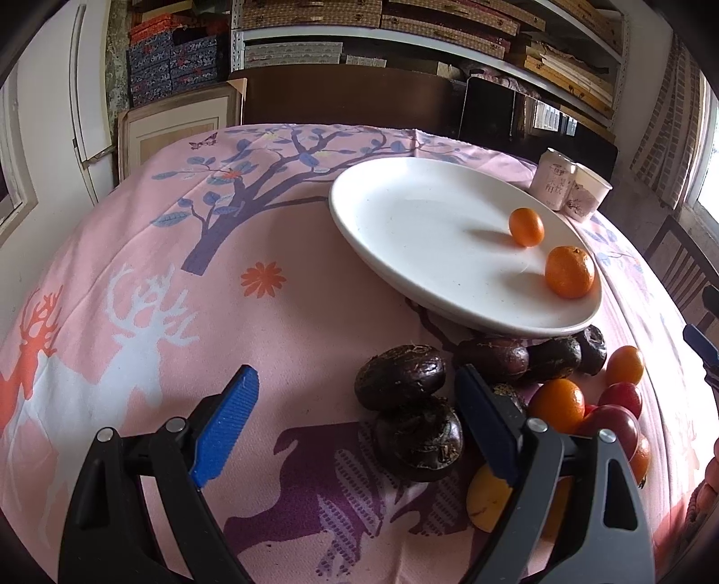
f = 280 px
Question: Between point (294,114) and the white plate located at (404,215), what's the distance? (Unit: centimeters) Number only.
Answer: 94.9

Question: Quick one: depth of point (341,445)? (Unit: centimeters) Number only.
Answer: 11.6

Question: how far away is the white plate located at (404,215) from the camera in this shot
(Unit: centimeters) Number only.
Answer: 24.5

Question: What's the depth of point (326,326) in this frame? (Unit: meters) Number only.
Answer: 0.161

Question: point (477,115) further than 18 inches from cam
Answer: yep

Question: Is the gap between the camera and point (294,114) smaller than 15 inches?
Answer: nope

